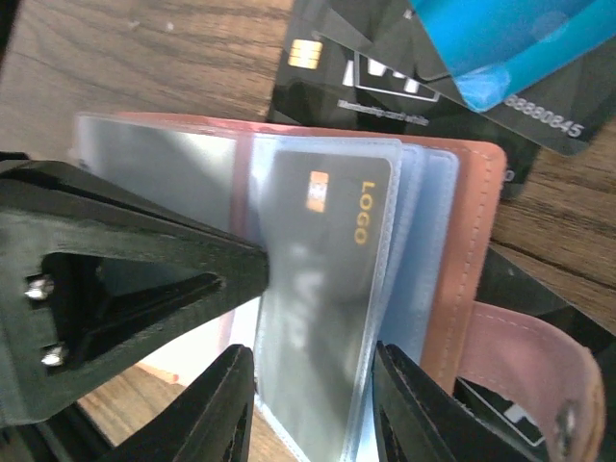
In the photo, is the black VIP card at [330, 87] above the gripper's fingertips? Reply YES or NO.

YES.

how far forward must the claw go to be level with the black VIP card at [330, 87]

About 56 mm.

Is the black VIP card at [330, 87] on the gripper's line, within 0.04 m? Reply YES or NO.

NO.

